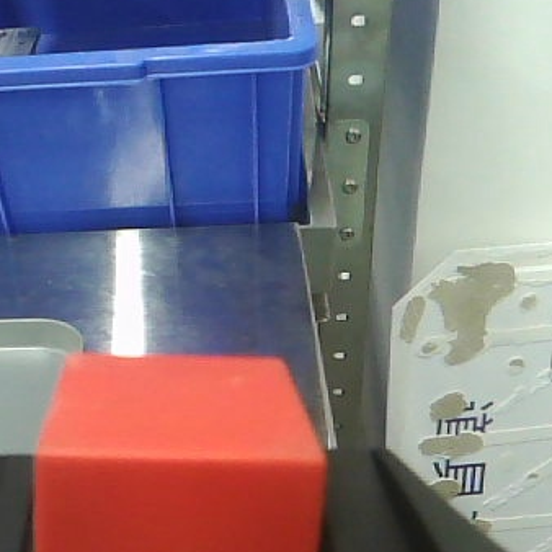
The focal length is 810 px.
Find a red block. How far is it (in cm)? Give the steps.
Position in the image: (177, 518)
Edges: (35, 522), (322, 530)
Size in the image = √((322 - 35)² + (530 - 522)²) = 287 px
Physical size ≈ 3.1 cm
Depth = focal length · physical size / size in the image = 810 · 3.1 / 287 = 8.7 cm
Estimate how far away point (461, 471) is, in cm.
92.0
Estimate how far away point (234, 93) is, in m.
0.554
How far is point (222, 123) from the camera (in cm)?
57.0
